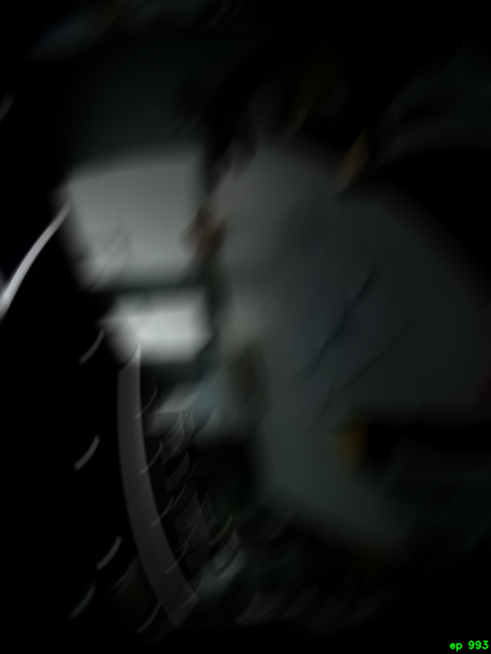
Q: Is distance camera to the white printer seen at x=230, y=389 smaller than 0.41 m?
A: no
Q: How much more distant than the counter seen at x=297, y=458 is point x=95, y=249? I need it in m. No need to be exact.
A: 1.9
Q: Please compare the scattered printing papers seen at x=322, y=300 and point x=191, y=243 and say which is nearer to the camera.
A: scattered printing papers seen at x=322, y=300
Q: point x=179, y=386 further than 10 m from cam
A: no
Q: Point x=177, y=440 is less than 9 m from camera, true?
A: yes
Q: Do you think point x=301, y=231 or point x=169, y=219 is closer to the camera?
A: point x=301, y=231
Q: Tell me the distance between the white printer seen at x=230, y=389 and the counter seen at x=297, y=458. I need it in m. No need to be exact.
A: 0.5
